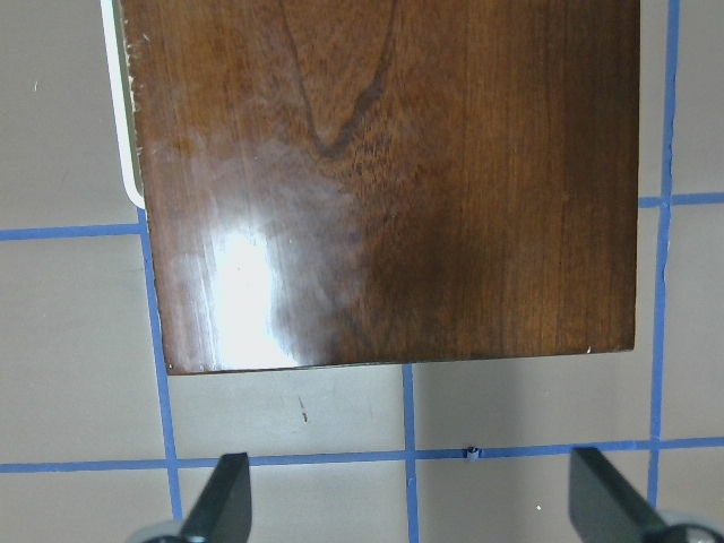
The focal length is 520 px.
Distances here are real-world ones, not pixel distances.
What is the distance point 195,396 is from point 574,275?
15.21 inches

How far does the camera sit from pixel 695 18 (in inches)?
18.07

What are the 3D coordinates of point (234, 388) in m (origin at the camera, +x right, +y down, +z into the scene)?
(-0.128, 0.113, 0.516)

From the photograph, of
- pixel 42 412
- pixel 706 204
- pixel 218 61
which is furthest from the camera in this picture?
pixel 42 412

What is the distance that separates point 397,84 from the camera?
0.866ft

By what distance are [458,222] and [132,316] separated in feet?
1.190

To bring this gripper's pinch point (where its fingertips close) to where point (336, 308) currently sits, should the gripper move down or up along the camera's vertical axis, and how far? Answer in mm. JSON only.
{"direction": "up", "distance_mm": 39}

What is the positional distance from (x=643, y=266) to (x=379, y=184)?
34.0 cm

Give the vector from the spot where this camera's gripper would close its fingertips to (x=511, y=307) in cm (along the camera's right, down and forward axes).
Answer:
(6.6, -4.0, 12.0)

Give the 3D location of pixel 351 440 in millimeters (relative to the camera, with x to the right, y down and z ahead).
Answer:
(-14, 166, 523)

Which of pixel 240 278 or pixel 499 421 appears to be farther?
pixel 499 421

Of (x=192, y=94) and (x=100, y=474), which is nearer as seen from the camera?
(x=192, y=94)

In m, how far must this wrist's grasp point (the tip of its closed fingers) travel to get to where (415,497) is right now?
0.410

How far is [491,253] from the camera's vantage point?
10.90 inches

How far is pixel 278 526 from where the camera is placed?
54.0 cm

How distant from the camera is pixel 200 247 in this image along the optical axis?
0.278m

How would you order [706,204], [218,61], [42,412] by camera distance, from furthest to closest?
[42,412] → [706,204] → [218,61]

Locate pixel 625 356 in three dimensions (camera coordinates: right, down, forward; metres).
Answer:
(0.252, 0.081, 0.509)

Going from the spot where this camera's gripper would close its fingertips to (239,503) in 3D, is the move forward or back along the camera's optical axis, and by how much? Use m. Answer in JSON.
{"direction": "back", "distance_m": 0.026}

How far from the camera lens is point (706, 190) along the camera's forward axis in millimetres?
483

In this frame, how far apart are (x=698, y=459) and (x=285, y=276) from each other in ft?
1.598

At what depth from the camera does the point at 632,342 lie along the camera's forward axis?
11.11 inches

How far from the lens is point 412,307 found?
28.2cm

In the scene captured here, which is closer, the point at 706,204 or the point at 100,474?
the point at 706,204

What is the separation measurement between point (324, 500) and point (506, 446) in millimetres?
192

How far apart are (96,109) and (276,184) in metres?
0.299

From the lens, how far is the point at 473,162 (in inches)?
10.61
